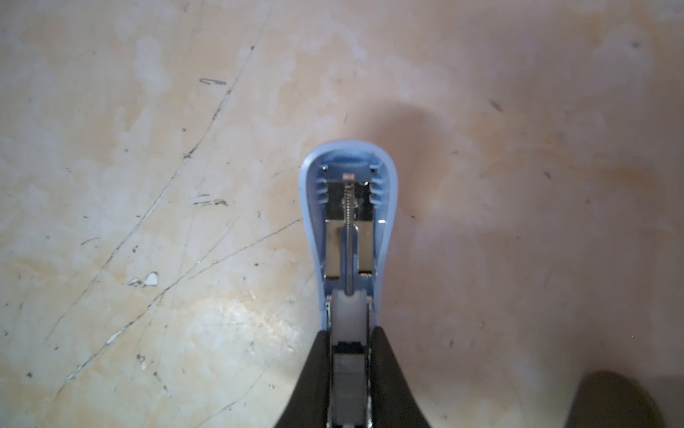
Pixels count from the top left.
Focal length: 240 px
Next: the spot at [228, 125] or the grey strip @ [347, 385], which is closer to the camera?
the grey strip @ [347, 385]

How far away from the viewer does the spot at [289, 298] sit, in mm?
~108 mm

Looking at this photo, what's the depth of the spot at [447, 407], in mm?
~103 mm

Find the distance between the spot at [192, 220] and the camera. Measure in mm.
~111 mm

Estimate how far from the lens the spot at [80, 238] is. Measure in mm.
~115 mm

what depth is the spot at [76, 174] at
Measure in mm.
~114 mm

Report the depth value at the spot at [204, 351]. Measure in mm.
~111 mm

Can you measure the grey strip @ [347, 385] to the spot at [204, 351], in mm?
~75 mm

